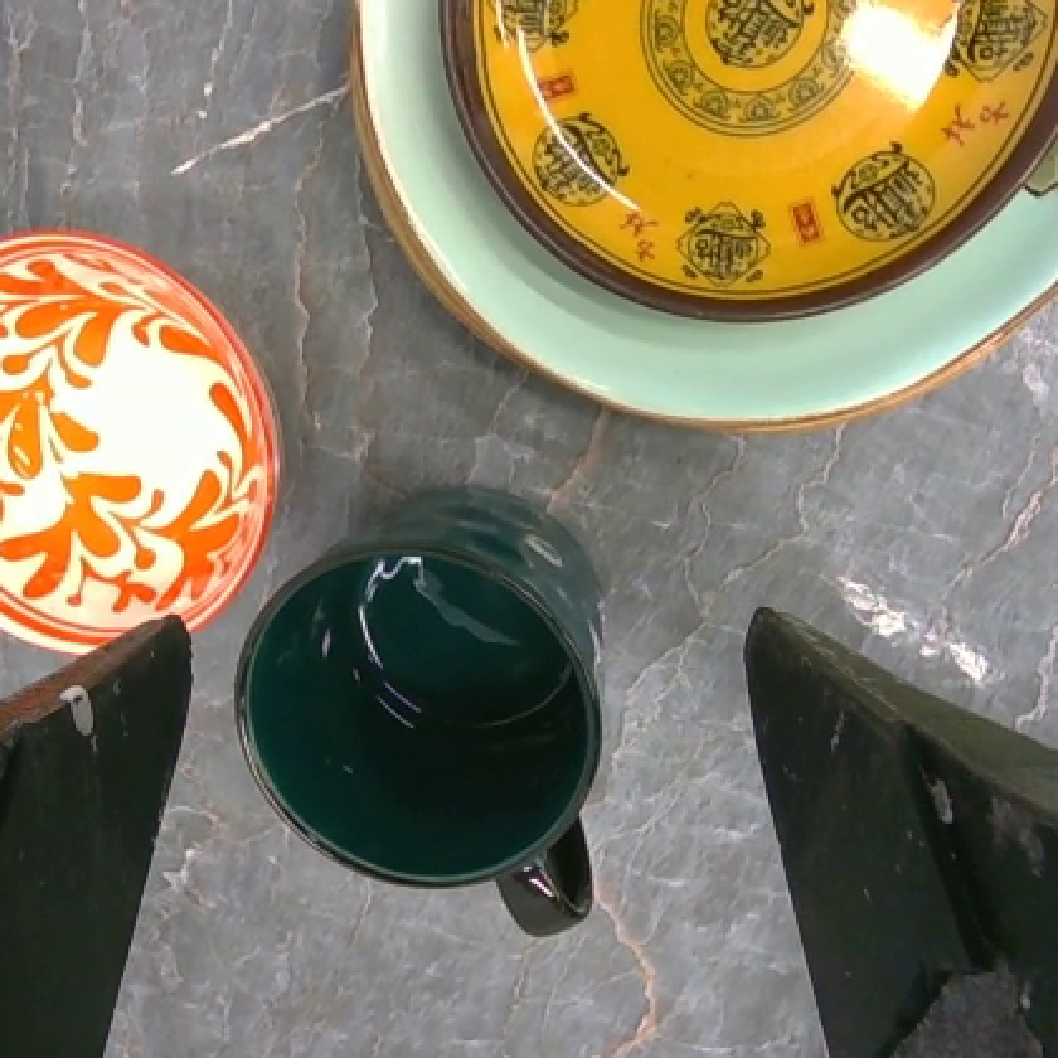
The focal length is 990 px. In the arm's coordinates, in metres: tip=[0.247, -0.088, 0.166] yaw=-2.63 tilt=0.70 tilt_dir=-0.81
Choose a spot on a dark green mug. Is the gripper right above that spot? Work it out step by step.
Dark green mug: pixel (421, 714)
Spot straight below the gripper: (579, 471)
Offset right in the picture ~ -0.048 m
Offset up in the picture ~ -0.079 m
Picture right, in the arm's axes = (cos(yaw), sin(yaw)) = (cos(-2.63), sin(-2.63)) = (-0.872, -0.490)
Picture up, in the arm's axes = (-sin(yaw), cos(yaw)) = (0.490, -0.872)
Move = offset right * picture right + offset up * picture up = -0.048 * (-0.872, -0.490) + (-0.079) * (0.490, -0.872) = (0.003, 0.092) m
Target = tip + move = (0.247, -0.088) + (0.003, 0.092) = (0.250, 0.004) m
Distance to move = sqrt(0.003**2 + 0.092**2) = 0.092 m
Lined up (within 0.02 m)? 0.092 >= 0.02, so no
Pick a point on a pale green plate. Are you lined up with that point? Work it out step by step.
Pale green plate: pixel (489, 285)
Spot straight below the gripper: (579, 471)
Offset right in the picture ~ -0.020 m
Offset up in the picture ~ 0.054 m
Picture right, in the arm's axes = (cos(yaw), sin(yaw)) = (cos(-2.63), sin(-2.63)) = (-0.872, -0.490)
Picture up, in the arm's axes = (-sin(yaw), cos(yaw)) = (0.490, -0.872)
Move = offset right * picture right + offset up * picture up = -0.020 * (-0.872, -0.490) + 0.054 * (0.490, -0.872) = (0.044, -0.037) m
Target = tip + move = (0.247, -0.088) + (0.044, -0.037) = (0.291, -0.125) m
Distance to move = sqrt(0.044**2 + (-0.037)**2) = 0.057 m
Lined up (within 0.02 m)? 0.057 >= 0.02, so no
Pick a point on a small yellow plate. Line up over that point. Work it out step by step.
Small yellow plate: pixel (779, 84)
Spot straight below the gripper: (579, 471)
Offset right in the picture ~ 0.051 m
Offset up in the picture ~ 0.102 m
Picture right, in the arm's axes = (cos(yaw), sin(yaw)) = (cos(-2.63), sin(-2.63)) = (-0.872, -0.490)
Picture up, in the arm's axes = (-sin(yaw), cos(yaw)) = (0.490, -0.872)
Move = offset right * picture right + offset up * picture up = 0.051 * (-0.872, -0.490) + 0.102 * (0.490, -0.872) = (0.006, -0.114) m
Target = tip + move = (0.247, -0.088) + (0.006, -0.114) = (0.253, -0.202) m
Distance to move = sqrt(0.006**2 + (-0.114)**2) = 0.114 m
Lined up before moving (within 0.02 m)? 0.114 >= 0.02, so no
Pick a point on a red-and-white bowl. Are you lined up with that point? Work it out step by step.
Red-and-white bowl: pixel (79, 437)
Spot straight below the gripper: (579, 471)
Offset right in the picture ~ -0.154 m
Offset up in the picture ~ 0.010 m
Picture right, in the arm's axes = (cos(yaw), sin(yaw)) = (cos(-2.63), sin(-2.63)) = (-0.872, -0.490)
Picture up, in the arm's axes = (-sin(yaw), cos(yaw)) = (0.490, -0.872)
Move = offset right * picture right + offset up * picture up = -0.154 * (-0.872, -0.490) + 0.010 * (0.490, -0.872) = (0.139, 0.067) m
Target = tip + move = (0.247, -0.088) + (0.139, 0.067) = (0.386, -0.021) m
Distance to move = sqrt(0.139**2 + 0.067**2) = 0.154 m
Lined up (within 0.02 m)? 0.154 >= 0.02, so no
